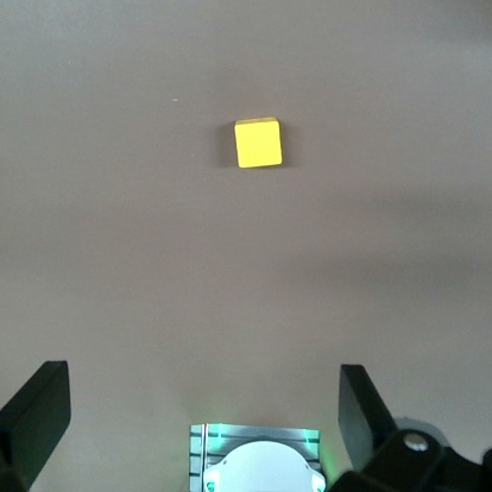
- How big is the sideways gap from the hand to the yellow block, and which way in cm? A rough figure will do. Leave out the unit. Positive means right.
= 4
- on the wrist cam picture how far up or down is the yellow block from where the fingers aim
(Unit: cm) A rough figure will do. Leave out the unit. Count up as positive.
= 9
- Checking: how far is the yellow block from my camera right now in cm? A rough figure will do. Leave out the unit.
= 52
